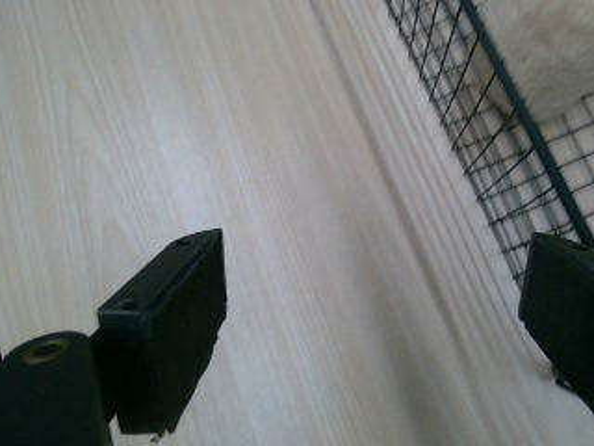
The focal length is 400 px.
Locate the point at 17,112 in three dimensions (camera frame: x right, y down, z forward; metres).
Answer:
(-0.153, -0.061, 0.235)

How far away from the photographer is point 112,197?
21.7cm

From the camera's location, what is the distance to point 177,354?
7.5cm

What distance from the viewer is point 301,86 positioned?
0.210 m

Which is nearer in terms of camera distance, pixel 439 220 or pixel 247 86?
pixel 439 220

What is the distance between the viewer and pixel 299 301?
19.1 centimetres

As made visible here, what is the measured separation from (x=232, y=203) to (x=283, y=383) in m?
0.089

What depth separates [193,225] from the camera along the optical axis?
207mm

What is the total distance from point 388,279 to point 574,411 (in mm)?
97

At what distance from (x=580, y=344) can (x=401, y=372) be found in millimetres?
114

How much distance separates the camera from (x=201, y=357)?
86 millimetres

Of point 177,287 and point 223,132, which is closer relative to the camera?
point 177,287

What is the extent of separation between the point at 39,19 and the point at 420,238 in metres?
0.247

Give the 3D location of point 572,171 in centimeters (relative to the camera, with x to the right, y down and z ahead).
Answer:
(13.0, -2.4, 17.9)

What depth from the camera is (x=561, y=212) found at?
176mm

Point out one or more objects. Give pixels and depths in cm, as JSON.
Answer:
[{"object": "pale cylinder", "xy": [570, 47], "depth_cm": 13.4}]

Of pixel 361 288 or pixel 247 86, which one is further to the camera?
pixel 247 86

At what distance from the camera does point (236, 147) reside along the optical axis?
210mm
